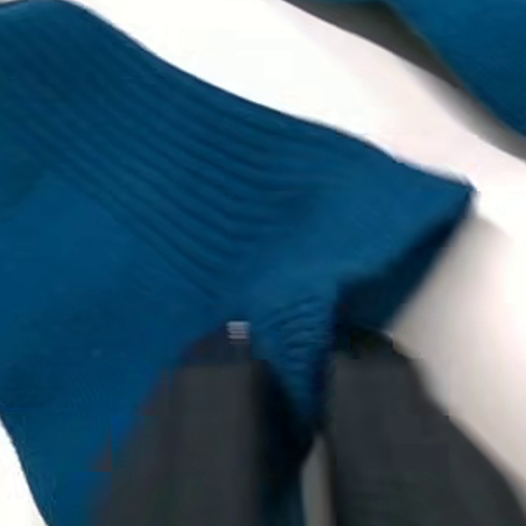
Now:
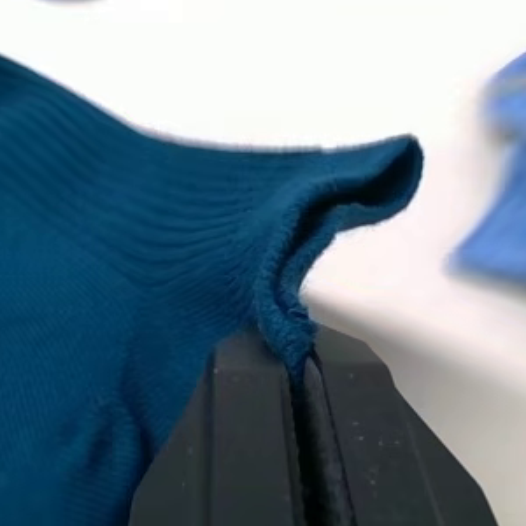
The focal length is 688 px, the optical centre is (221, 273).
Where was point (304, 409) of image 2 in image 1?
on the gripper
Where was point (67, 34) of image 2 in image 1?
out of view
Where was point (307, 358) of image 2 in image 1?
on the gripper
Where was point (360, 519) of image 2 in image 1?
on the gripper
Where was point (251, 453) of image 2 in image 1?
on the gripper
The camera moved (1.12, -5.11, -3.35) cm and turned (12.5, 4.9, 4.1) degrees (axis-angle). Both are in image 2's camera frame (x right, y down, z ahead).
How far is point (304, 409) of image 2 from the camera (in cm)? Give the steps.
Match in image 1: it moves with the camera, so can't triangulate
Depth by eye ~ 7.5 cm
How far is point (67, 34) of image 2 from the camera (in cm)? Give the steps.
Match in image 1: out of view, so can't triangulate
Depth by eye ~ 31.6 cm
